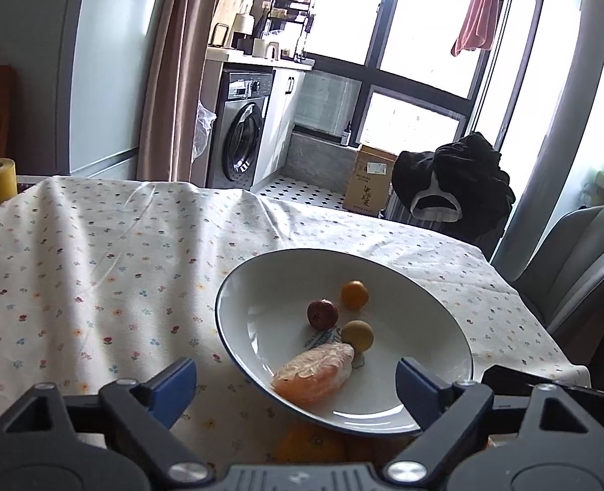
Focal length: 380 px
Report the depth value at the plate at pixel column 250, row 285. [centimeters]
30.6 cm

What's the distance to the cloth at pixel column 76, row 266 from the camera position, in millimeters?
291 mm

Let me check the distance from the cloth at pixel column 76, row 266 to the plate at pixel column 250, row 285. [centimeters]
16.2 cm

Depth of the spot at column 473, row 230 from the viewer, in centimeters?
118.5 cm

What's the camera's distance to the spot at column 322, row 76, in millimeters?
2682 mm

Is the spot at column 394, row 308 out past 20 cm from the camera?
yep

